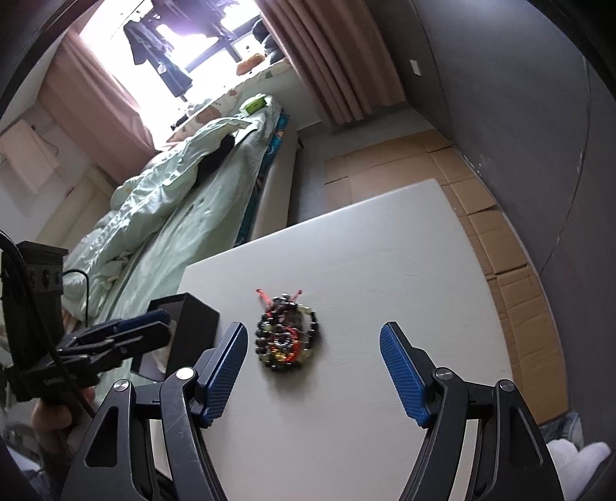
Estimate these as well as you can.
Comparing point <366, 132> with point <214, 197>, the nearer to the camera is point <214, 197>.
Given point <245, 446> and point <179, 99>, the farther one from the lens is point <179, 99>.
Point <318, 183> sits 46.0 inches from the camera.
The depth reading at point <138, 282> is 20.1 inches.
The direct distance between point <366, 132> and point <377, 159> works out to 14.1 inches.
